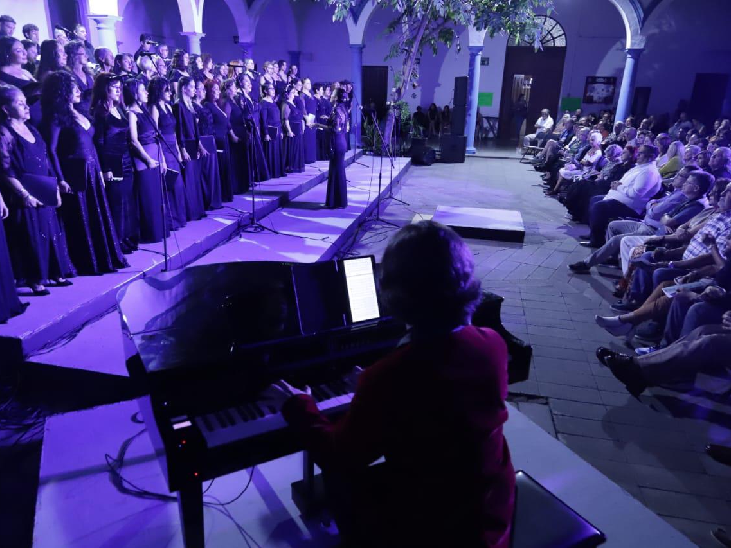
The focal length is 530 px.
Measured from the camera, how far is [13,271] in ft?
12.4

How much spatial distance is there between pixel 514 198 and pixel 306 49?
11.8 metres

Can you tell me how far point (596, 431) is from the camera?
3152mm

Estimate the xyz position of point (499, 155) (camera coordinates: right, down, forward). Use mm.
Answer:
(3726, -3305, 14882)

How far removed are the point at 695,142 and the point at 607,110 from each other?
822 centimetres

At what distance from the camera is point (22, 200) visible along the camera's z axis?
358 centimetres

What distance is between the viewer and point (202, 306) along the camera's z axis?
86.0 inches

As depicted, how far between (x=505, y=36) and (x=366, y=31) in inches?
178

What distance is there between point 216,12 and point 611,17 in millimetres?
12473

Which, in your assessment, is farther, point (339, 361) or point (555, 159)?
point (555, 159)

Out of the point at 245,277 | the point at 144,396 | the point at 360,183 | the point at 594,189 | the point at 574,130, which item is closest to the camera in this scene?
the point at 144,396

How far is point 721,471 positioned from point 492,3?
6.20m

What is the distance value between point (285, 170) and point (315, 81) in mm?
11179

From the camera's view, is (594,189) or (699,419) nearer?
(699,419)

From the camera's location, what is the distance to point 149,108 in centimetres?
502

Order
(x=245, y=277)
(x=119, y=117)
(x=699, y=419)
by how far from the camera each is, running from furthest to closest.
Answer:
(x=119, y=117)
(x=699, y=419)
(x=245, y=277)

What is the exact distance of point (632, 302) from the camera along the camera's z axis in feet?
15.9

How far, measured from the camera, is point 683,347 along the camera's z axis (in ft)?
11.2

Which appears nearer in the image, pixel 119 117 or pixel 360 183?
pixel 119 117

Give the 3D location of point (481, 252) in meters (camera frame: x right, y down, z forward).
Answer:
(1.41, -0.27, 6.55)

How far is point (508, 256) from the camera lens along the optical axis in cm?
640

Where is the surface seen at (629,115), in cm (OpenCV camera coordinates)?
(683, -412, 1398)

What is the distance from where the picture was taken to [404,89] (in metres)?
7.71
